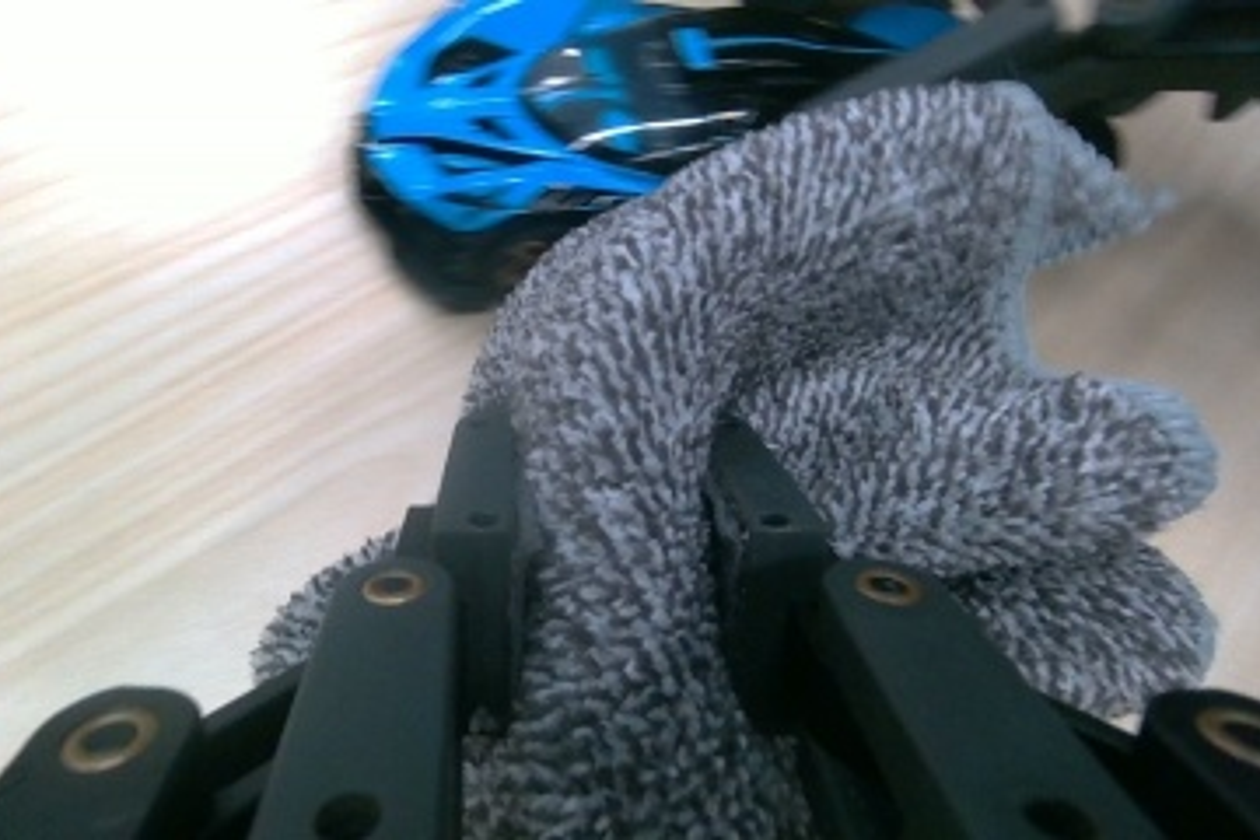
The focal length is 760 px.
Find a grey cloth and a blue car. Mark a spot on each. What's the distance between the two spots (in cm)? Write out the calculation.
Grey cloth: pixel (789, 295), depth ≈ 8.8 cm
Blue car: pixel (547, 99), depth ≈ 14.4 cm
Offset across the image ≈ 5.3 cm
Depth offset = 14.4 - 8.8 = 5.6 cm
Total distance = √(offset across the image² + depth offset²) = √(5.3² + 5.6²) = 7.7 cm
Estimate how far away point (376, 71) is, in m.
0.179
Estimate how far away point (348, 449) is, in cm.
13.1
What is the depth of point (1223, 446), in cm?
16.2
